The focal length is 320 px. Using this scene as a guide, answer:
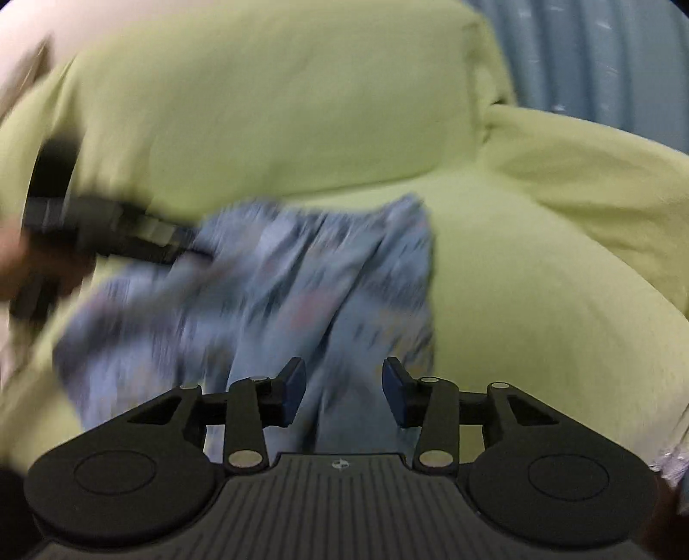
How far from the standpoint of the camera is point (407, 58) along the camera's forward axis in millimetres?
462

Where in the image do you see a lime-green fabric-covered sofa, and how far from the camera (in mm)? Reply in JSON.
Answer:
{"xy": [258, 107], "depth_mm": 453}

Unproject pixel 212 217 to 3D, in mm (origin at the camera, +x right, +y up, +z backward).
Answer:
(-223, 128, -518)

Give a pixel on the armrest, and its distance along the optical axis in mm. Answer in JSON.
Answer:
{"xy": [581, 181], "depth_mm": 357}

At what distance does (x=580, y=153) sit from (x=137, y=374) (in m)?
0.623

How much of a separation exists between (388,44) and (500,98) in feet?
0.812

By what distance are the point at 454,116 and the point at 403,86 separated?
0.120m

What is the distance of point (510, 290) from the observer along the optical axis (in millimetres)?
311

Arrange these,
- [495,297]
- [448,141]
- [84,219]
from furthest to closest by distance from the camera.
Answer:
[448,141] → [495,297] → [84,219]

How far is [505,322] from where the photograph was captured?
274mm

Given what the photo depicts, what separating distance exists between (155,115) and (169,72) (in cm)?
7.9

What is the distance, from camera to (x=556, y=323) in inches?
10.42

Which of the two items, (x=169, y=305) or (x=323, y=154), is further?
(x=323, y=154)

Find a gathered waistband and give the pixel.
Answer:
(301, 293)

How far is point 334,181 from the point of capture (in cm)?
54.8

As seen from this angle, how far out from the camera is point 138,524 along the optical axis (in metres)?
0.034

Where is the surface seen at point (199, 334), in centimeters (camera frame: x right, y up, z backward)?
(-14.0, -4.2, -29.5)

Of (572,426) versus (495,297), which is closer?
(572,426)

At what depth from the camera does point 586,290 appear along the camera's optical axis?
0.294 meters

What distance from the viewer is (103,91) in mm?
364
